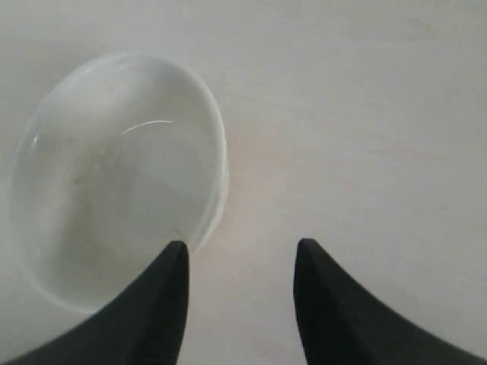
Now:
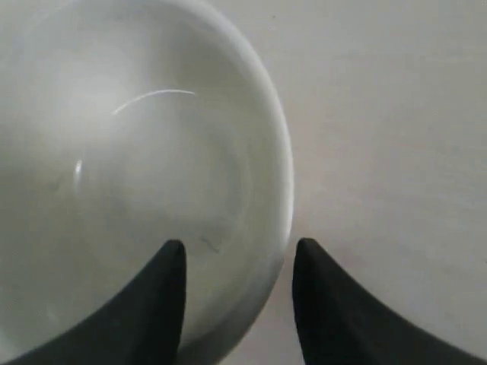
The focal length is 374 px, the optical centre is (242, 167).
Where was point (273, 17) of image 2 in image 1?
[229, 74]
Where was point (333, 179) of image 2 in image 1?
[258, 197]
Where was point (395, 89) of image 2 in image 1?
[302, 141]
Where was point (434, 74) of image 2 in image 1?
[326, 134]
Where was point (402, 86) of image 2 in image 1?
[307, 139]
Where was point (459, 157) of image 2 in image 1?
[334, 191]
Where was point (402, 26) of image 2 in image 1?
[312, 98]
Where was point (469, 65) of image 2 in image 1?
[347, 131]
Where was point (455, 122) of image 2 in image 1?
[334, 168]
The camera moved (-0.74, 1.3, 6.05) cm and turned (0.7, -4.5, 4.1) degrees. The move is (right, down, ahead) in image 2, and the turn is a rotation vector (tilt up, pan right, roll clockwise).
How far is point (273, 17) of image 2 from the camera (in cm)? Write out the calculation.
In image 1: (229, 74)
Lens distortion: small
Corrected for the turn = (229, 74) rotated by (-0.7, 4.5, -4.1) degrees = (252, 79)
Parallax in y = 79 - 17 = 62 px
Pixels from centre = 79 - 167 = -88 px
Depth = (focal length · move down - pixels from centre · move ahead) / parallax = (374 · 1.3 - (-88) · 6.05) / 62 = (486.2 - (-532.4)) / 62 = 1018.6 / 62 = 16.4 cm
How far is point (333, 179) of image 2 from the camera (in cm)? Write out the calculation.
In image 1: (258, 197)
Lens distortion: small
Corrected for the turn = (258, 197) rotated by (-0.7, 4.5, -4.1) degrees = (290, 200)
Parallax in x = 290 - 333 = -43 px
Pixels from centre = 290 - 242 = 48 px
Depth = (focal length · move right - pixels from centre · move ahead) / parallax = (374 · (-0.74) - 48 · 6.05) / (-43) = (-276.76 - 290.4) / (-43) = -567.16 / (-43) = 13.2 cm
